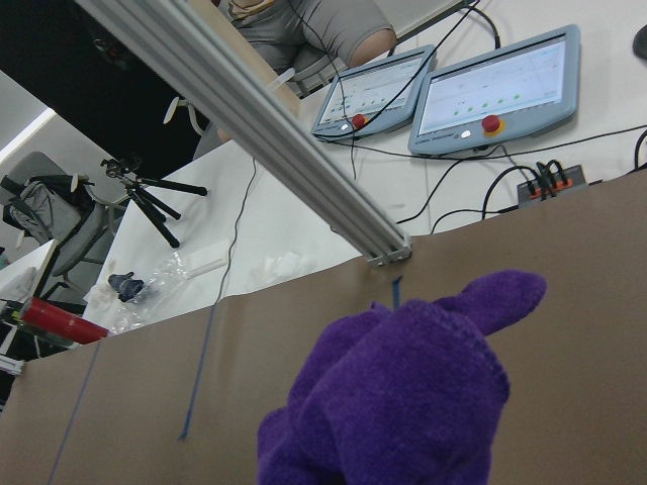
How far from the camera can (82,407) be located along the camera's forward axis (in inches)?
43.28

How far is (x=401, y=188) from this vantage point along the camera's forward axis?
931 mm

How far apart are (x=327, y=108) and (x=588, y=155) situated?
2.277ft

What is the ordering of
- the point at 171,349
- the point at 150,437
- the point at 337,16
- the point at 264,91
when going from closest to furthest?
the point at 264,91
the point at 150,437
the point at 171,349
the point at 337,16

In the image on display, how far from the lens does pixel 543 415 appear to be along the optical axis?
1.536ft

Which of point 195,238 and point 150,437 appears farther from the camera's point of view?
point 195,238

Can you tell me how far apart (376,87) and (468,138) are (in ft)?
1.19

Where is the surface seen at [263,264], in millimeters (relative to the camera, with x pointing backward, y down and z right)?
(-1095, 54, -144)

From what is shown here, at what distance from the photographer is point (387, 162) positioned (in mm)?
999

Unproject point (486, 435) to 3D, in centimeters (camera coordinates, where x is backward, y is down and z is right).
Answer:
(-15.6, 6.5, 5.4)

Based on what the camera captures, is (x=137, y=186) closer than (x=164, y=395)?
No

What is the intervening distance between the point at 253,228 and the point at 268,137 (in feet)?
2.35

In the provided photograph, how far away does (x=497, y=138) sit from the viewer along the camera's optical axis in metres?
0.80

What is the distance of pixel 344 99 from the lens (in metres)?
1.19

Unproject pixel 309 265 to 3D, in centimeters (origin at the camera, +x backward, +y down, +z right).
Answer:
(-98.4, 5.1, -3.1)

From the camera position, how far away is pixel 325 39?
1427mm

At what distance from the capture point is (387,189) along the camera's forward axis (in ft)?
3.14

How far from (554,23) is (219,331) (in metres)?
0.86

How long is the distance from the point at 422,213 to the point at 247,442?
0.49m

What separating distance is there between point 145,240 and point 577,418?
146.7 centimetres

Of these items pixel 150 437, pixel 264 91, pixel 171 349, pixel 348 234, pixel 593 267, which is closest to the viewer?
pixel 264 91

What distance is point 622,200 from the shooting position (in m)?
0.53

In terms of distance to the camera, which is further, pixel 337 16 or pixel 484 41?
pixel 337 16
